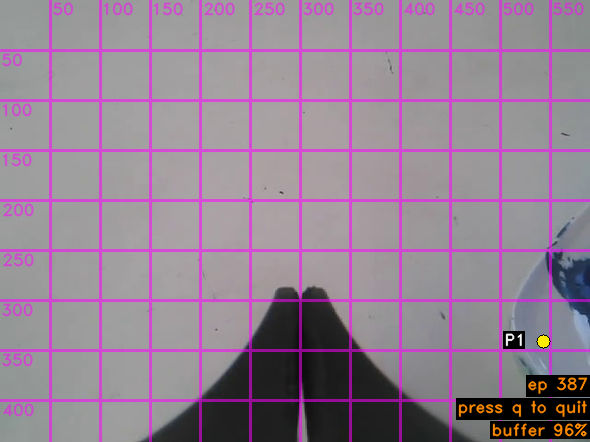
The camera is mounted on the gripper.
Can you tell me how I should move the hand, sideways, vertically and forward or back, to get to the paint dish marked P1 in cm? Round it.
Right by 12 centimetres, down by 7 centimetres and forward by 9 centimetres
